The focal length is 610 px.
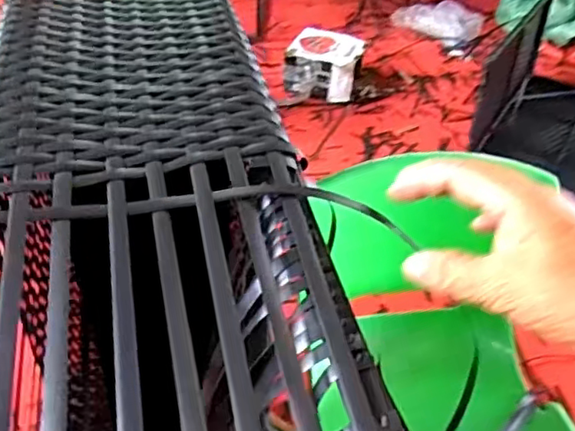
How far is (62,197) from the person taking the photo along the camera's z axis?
323 mm

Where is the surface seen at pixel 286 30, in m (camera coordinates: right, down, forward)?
(-0.003, -0.650, 2.150)

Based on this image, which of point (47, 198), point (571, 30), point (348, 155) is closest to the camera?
point (47, 198)

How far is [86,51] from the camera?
442 mm

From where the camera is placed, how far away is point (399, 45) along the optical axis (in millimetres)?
2060

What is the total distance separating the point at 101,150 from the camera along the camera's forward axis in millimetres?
353

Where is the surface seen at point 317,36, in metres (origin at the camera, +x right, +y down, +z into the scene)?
(0.086, -0.514, 1.759)

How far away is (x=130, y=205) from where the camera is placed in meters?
0.32

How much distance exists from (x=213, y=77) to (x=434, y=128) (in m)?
1.30

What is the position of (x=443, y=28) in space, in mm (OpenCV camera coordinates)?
(519, -623, 2043)

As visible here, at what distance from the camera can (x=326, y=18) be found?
2.21m

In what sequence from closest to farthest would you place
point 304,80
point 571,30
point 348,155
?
point 348,155
point 304,80
point 571,30

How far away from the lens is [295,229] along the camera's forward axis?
31.2cm

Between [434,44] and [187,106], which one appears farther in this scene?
[434,44]

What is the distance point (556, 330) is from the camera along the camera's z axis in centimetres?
27.2

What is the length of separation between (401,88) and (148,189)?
1554 millimetres

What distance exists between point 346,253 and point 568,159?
99.7 centimetres

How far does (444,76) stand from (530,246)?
5.490 ft

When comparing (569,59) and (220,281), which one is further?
(569,59)

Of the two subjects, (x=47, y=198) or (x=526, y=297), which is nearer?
(x=526, y=297)

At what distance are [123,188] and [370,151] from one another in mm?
1284

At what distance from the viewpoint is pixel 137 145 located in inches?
14.08
